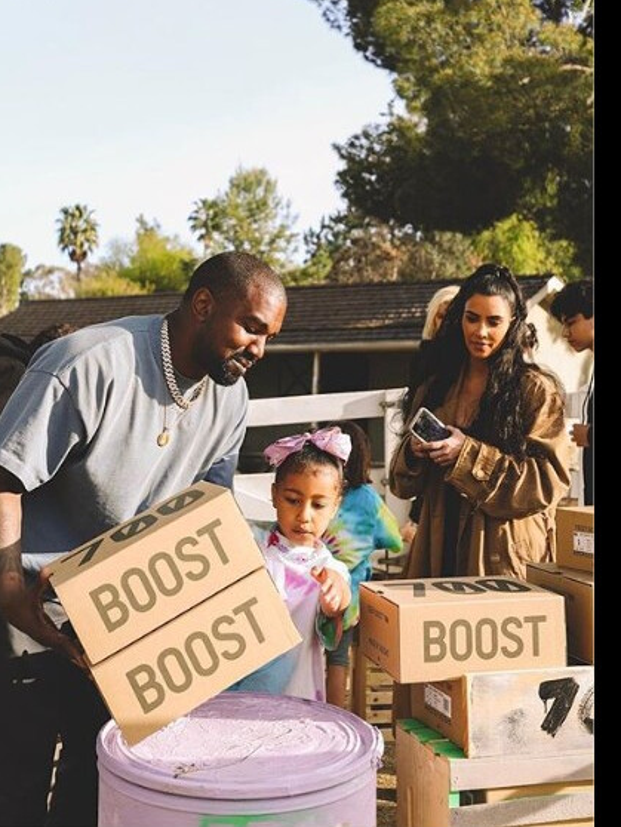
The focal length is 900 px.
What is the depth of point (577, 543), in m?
2.354
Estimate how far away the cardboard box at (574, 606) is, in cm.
228.7
